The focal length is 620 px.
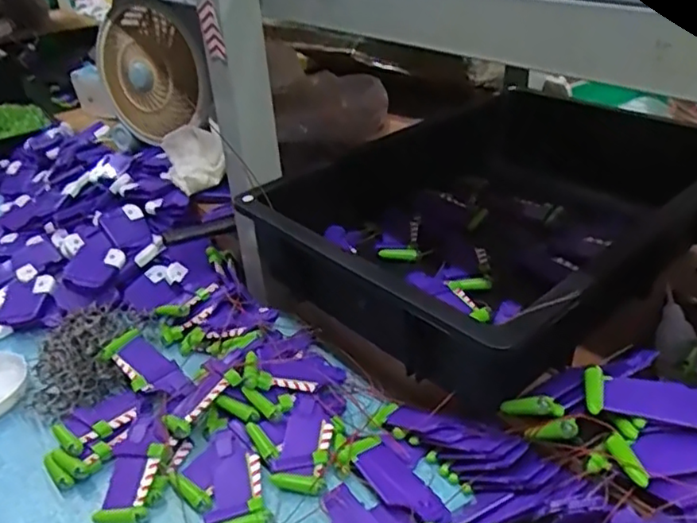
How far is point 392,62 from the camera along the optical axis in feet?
3.429

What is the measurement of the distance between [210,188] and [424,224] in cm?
28.7

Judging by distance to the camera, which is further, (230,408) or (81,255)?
(81,255)

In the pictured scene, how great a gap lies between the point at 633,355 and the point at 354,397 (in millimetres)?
235

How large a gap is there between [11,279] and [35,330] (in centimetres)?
10.1

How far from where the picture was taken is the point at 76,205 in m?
0.830

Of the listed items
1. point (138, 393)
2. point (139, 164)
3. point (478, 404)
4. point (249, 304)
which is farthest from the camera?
point (139, 164)

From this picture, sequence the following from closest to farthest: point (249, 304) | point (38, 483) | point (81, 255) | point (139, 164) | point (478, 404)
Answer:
point (478, 404), point (38, 483), point (249, 304), point (81, 255), point (139, 164)

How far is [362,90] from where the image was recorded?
2.578ft

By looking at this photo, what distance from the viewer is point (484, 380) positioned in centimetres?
43.2

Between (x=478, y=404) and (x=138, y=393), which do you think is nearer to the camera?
(x=478, y=404)

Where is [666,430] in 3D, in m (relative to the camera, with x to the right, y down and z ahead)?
(0.205, 0.109, 0.402)

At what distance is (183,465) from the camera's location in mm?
508

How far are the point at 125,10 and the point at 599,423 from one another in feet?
2.559

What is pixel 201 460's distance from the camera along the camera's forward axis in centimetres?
50.6

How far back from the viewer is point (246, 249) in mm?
679

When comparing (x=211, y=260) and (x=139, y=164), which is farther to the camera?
(x=139, y=164)

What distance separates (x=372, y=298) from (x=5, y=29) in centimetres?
179.6

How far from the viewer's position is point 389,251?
24.91 inches

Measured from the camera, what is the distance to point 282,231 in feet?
1.704

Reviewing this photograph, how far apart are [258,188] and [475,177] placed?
0.951 feet

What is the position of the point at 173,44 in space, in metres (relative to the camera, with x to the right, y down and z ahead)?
(-0.239, -0.296, 0.847)

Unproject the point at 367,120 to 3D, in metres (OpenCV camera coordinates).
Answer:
(0.023, -0.172, 0.760)
